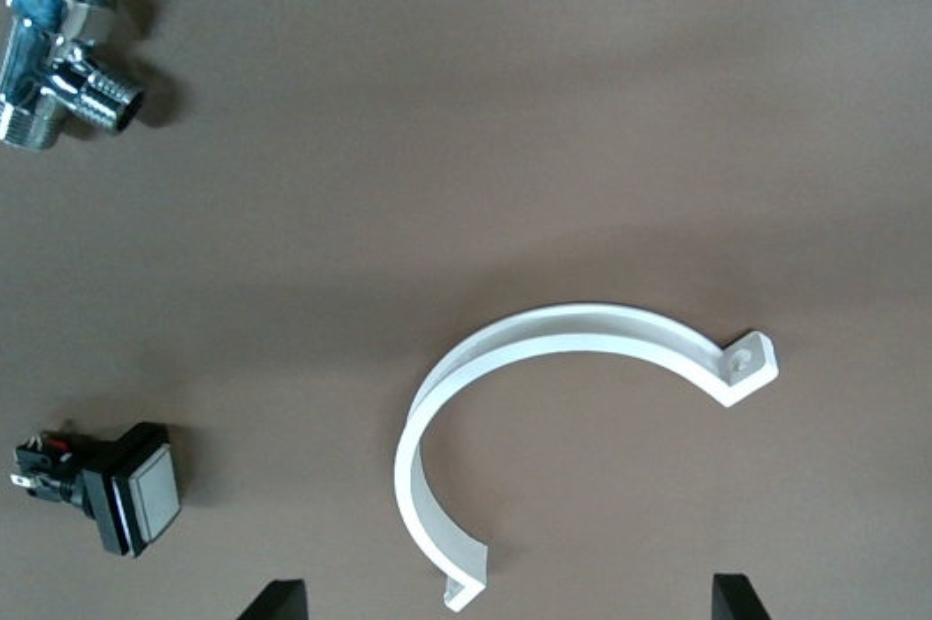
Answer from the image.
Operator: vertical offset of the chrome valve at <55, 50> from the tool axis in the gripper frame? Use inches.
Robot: 5.6 inches up
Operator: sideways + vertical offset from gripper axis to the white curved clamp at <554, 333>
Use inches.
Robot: 0.4 inches to the right, then 2.1 inches up
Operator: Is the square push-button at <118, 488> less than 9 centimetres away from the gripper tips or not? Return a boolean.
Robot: false
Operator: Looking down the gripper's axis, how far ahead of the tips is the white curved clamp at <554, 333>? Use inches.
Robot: 3.8 inches
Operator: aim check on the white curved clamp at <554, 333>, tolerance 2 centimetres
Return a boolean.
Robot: false
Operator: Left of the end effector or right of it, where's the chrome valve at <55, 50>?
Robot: left
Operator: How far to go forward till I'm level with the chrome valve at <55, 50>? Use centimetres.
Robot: 5.3 centimetres
